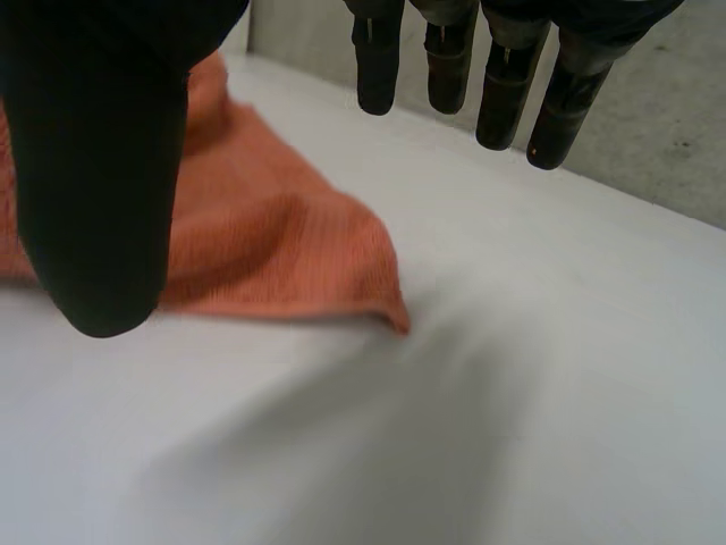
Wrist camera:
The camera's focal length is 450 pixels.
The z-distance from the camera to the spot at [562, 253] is 406 millimeters.
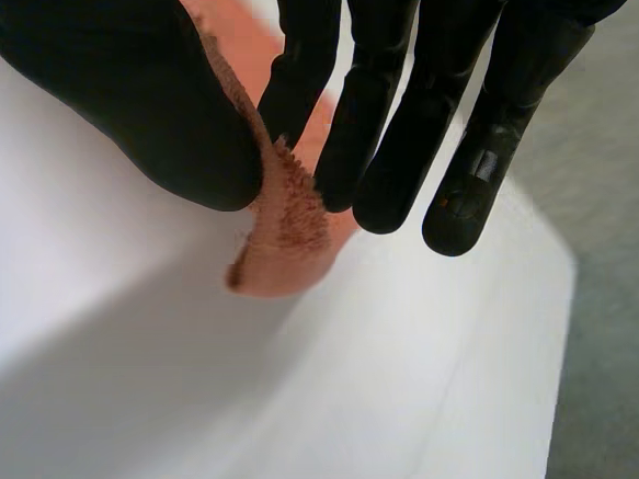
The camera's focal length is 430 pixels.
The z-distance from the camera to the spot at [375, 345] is 384 millimeters.
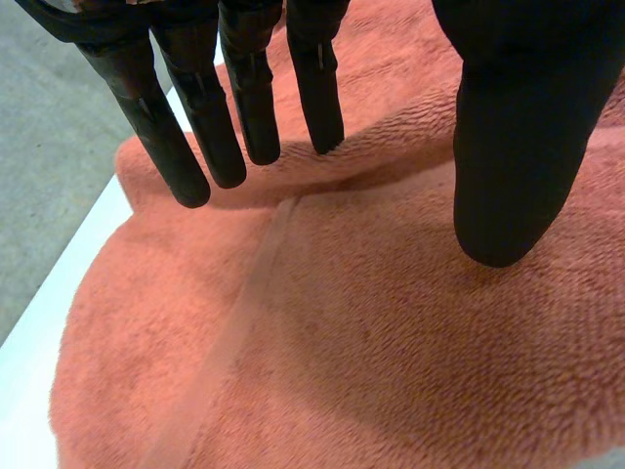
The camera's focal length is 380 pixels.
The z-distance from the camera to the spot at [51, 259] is 476 millimeters.
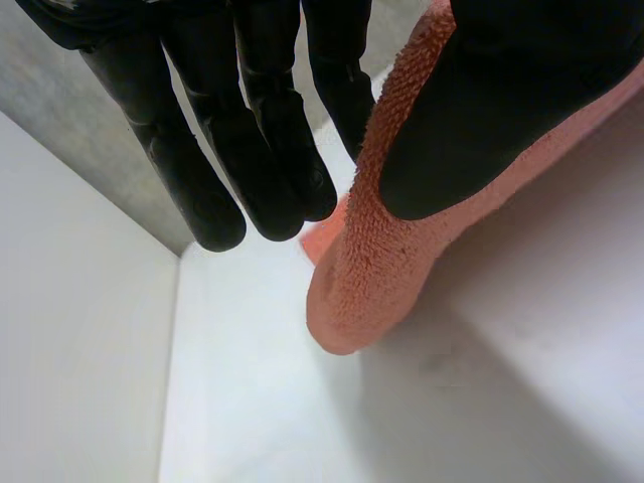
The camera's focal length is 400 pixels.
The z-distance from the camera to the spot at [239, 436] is 320 millimeters.
